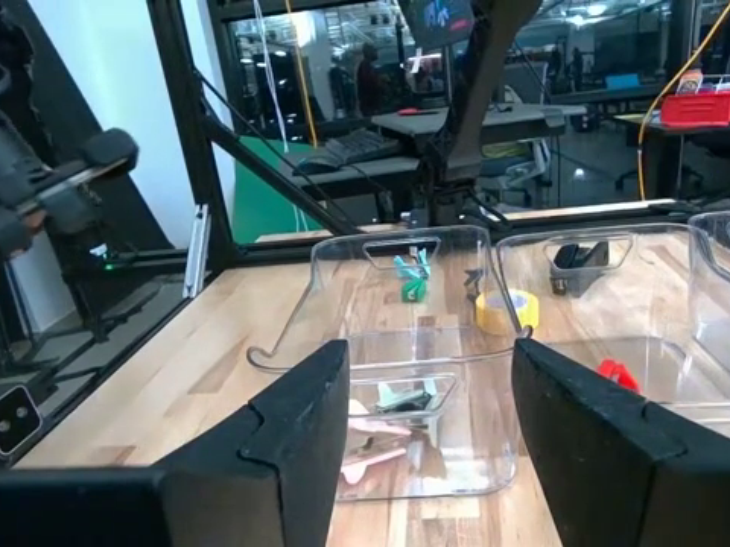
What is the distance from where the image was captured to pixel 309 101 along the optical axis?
3.53 metres

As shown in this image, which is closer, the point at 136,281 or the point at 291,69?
the point at 136,281

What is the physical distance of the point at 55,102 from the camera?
2550 mm

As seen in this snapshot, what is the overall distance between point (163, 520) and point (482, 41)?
61.6 centimetres

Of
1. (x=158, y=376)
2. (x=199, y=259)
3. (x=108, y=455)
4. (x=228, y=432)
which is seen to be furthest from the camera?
(x=199, y=259)

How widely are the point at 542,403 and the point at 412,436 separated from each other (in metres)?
0.27

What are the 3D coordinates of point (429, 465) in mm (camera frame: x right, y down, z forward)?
(43, 126, 323)

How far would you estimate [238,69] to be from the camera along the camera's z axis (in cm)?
349.3

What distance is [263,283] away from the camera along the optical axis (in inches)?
28.14

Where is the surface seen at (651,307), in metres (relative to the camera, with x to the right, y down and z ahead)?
(0.289, 0.034, 0.485)

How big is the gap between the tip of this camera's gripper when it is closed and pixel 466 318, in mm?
418

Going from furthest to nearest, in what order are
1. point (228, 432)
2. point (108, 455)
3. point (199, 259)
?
point (199, 259) > point (108, 455) > point (228, 432)

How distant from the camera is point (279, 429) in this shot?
0.223ft

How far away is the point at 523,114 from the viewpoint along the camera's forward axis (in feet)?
3.96

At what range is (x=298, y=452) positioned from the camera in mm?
68

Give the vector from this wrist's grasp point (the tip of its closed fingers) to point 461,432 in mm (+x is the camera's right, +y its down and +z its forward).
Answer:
(54, 94, 240)

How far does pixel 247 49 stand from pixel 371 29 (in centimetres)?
86.9

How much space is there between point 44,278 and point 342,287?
3.00 m

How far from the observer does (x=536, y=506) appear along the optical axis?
282mm

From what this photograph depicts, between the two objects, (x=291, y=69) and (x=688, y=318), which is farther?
(x=291, y=69)

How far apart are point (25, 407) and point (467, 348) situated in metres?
0.37

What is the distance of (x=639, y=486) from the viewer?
61 millimetres

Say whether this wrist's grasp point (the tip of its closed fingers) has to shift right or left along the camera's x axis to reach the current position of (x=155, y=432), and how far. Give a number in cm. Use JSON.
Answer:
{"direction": "left", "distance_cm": 18.4}

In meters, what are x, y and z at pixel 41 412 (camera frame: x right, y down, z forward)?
(-0.272, 0.117, 0.424)

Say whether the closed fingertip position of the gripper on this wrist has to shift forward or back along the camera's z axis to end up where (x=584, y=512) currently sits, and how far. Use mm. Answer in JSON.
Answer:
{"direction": "back", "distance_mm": 34}

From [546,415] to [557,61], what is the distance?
4101mm
